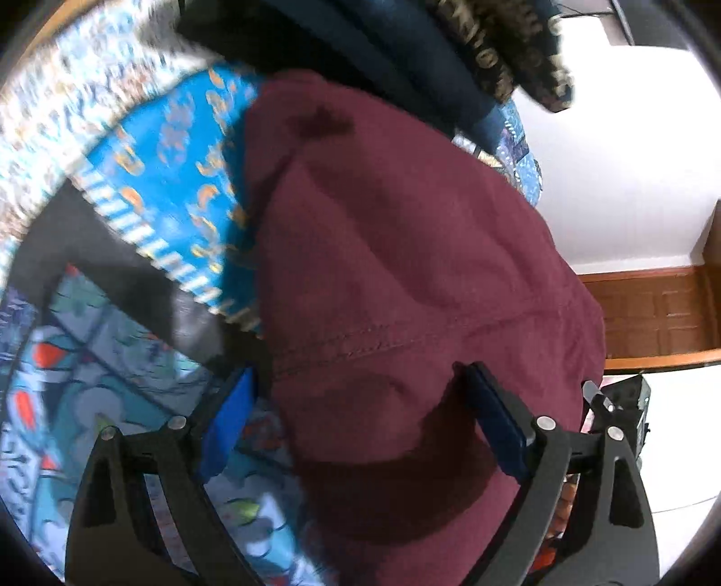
### Answer this for the image: the point at (152,193) closer to the camera than the point at (571,263)?
A) No B) Yes
B)

### How far is the point at (209,272) from where the picture was taken?
A) 18 centimetres B) 12 centimetres
B)

### Looking at this photo, what's the depth of the point at (426,243)?
A) 5 centimetres B) 51 centimetres C) 23 centimetres D) 11 centimetres
D)

